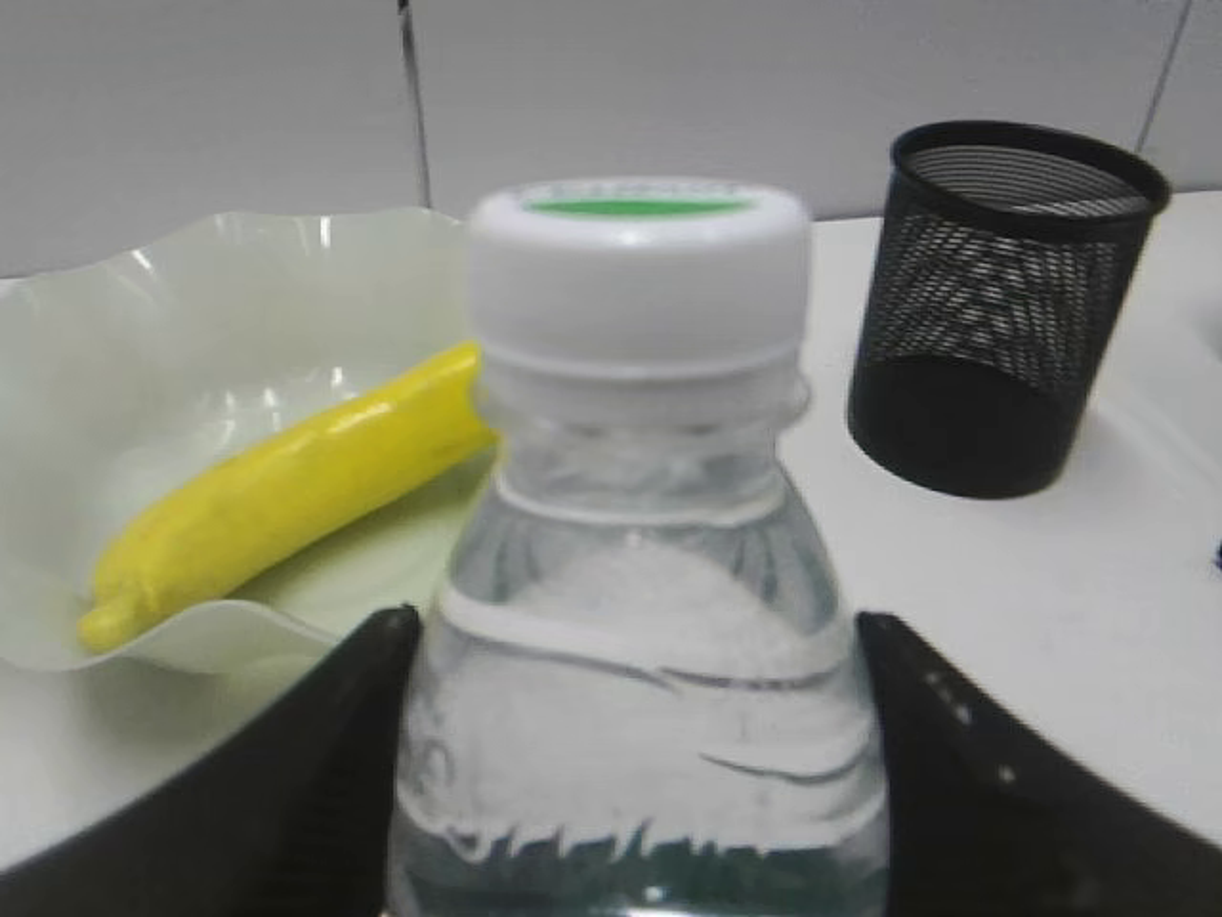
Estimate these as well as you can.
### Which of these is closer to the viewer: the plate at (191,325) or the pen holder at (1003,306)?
pen holder

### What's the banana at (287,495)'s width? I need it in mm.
32

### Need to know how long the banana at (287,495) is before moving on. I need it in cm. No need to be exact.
11

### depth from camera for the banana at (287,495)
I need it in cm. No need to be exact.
26

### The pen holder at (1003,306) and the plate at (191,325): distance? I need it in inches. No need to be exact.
11

